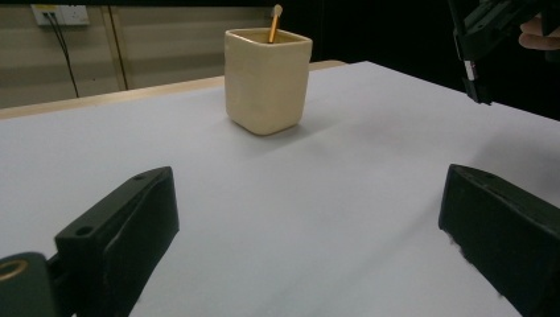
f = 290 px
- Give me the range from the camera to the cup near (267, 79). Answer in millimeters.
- approximately 306 mm
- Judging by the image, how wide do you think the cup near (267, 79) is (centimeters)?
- approximately 9.8 cm
